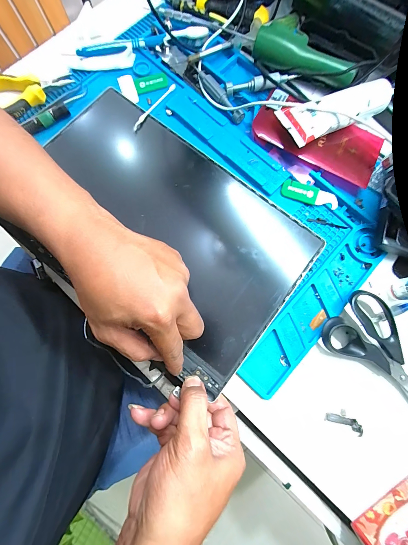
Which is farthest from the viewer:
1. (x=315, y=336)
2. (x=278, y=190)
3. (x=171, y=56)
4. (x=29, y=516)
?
(x=171, y=56)

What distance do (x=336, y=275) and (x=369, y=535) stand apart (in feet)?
0.82

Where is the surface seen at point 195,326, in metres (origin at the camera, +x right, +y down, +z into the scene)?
(-0.008, 0.048, 0.213)

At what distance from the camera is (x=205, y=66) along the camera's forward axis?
334 millimetres

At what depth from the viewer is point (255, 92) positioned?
1.064 ft

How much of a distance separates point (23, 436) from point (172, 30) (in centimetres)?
49.9

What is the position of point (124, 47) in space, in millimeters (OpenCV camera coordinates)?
(-111, -315, 335)

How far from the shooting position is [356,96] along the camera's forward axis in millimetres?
290

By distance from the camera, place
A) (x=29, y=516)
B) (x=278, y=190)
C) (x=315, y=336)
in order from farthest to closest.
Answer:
1. (x=278, y=190)
2. (x=315, y=336)
3. (x=29, y=516)

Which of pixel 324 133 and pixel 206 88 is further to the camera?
pixel 206 88

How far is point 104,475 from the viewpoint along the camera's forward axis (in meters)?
0.37

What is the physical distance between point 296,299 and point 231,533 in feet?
3.51

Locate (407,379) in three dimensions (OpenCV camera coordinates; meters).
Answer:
(0.222, 0.117, 0.260)

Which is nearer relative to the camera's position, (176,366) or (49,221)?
(49,221)

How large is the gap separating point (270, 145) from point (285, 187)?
0.06 meters

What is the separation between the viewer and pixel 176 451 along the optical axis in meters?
0.18

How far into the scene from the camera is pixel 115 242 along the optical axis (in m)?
0.20

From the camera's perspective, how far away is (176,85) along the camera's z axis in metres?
0.33

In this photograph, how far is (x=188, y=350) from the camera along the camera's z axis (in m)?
0.26

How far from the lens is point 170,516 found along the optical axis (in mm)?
162

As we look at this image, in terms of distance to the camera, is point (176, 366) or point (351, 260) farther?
point (351, 260)

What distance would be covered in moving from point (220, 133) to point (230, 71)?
0.11m

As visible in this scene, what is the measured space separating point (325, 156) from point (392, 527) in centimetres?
39.1
